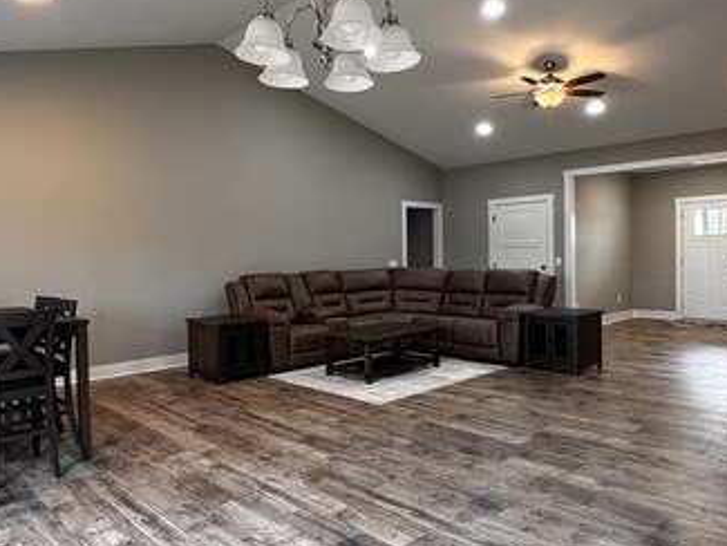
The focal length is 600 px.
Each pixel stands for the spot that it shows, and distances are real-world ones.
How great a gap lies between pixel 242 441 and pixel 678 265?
8.59 metres

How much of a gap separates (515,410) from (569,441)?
0.74 m

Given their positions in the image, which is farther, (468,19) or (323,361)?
(323,361)

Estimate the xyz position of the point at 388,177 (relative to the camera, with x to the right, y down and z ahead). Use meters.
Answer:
(0.30, -1.37, 8.73)

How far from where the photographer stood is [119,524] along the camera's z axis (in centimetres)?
272

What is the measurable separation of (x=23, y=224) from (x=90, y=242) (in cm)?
63

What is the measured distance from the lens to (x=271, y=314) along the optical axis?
628cm

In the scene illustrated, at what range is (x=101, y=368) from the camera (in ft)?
18.9

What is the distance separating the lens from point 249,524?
2730 millimetres

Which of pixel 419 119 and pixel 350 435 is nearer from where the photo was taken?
pixel 350 435

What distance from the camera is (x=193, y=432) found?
4.11 metres

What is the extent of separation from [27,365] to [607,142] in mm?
7204

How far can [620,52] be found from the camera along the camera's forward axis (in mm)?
5803

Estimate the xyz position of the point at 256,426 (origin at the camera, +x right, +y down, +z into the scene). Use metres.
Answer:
(-0.80, 1.11, 4.27)

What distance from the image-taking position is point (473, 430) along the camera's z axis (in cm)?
417

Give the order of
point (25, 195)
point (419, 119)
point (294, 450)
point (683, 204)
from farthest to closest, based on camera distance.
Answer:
point (683, 204) → point (419, 119) → point (25, 195) → point (294, 450)

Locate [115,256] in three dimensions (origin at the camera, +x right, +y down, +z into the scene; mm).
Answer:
(-2535, -166, 5821)

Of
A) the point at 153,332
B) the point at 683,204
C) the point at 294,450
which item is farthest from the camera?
the point at 683,204

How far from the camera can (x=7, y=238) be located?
512 centimetres

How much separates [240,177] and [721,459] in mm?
5188

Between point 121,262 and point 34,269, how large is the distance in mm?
838

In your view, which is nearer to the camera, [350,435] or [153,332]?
[350,435]

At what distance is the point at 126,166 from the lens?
5867 mm
